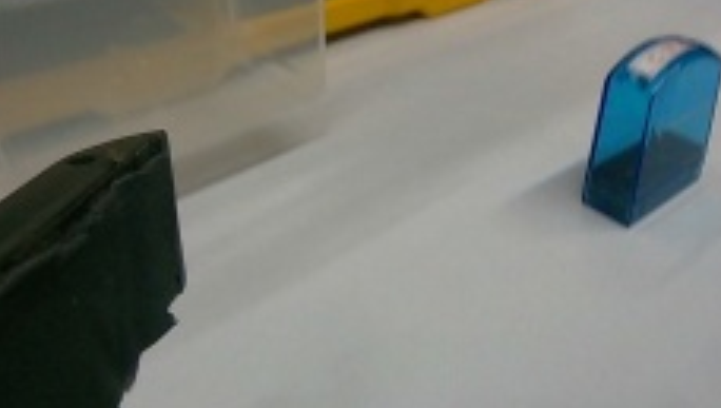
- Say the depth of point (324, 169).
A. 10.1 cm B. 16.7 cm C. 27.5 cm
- C
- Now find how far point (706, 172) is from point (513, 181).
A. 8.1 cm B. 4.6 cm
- A
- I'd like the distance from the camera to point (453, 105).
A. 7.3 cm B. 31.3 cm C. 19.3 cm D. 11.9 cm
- B
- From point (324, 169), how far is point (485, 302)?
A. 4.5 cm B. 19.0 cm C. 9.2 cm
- C
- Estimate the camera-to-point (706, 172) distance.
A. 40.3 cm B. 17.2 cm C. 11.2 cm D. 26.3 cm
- D
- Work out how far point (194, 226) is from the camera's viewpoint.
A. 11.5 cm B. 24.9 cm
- B
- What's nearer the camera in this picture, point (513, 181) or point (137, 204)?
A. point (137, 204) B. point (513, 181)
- A
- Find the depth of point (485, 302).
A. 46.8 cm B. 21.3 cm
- B
